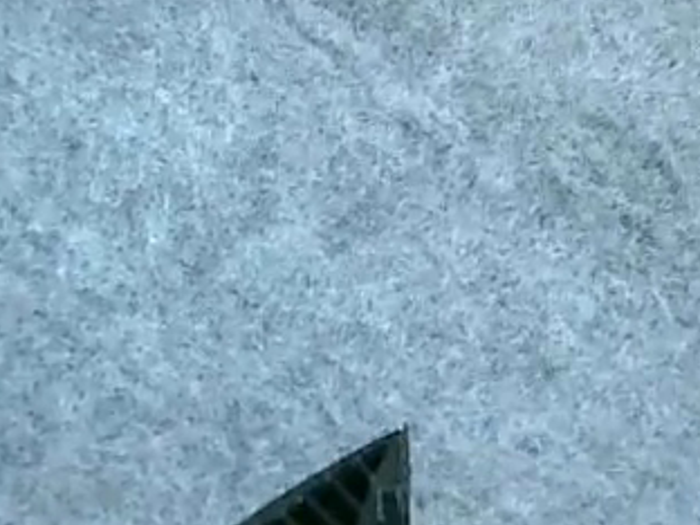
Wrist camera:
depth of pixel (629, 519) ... 14 cm
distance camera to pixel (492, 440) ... 14 cm
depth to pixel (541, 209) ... 14 cm
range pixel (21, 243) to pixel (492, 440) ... 7 cm
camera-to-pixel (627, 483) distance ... 14 cm
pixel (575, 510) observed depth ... 14 cm
